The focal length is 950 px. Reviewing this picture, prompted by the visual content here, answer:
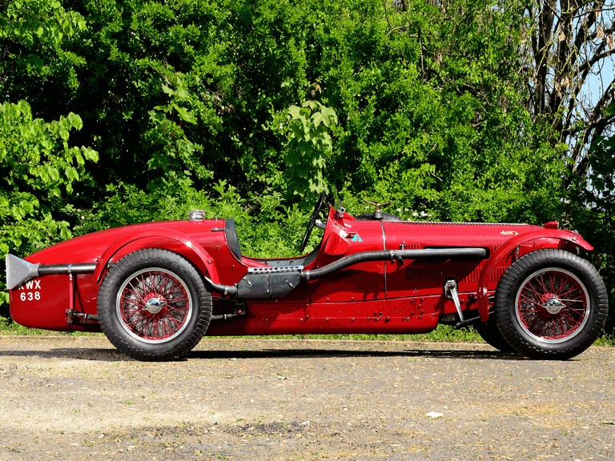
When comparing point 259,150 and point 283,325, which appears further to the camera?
point 259,150

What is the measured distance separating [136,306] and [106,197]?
763 centimetres

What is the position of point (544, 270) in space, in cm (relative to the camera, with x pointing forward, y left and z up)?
(820, -204, -35)

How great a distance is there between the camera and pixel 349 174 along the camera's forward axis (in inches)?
611

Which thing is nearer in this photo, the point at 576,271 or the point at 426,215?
the point at 576,271

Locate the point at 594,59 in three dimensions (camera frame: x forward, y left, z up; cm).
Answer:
(1917, -577, 343)

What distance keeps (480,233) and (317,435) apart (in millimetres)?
3893

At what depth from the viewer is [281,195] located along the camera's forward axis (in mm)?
15055

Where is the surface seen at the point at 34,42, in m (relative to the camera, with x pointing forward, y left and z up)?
(14.88, 4.25, 2.94)

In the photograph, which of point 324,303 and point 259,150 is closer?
point 324,303

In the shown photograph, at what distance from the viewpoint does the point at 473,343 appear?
34.0 ft

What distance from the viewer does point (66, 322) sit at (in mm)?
8320

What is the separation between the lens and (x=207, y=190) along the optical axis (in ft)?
51.3

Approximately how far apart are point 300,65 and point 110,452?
11440 mm

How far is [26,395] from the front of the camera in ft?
21.4

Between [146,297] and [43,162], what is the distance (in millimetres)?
6783

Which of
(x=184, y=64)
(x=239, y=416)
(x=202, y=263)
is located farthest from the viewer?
(x=184, y=64)

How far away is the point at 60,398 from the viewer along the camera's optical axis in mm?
6414

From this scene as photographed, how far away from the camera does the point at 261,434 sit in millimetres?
5184

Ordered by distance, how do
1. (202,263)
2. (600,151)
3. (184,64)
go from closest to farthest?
(202,263)
(600,151)
(184,64)

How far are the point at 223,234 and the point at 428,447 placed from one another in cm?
391

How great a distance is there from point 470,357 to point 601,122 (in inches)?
422

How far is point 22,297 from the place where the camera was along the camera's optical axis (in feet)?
27.7
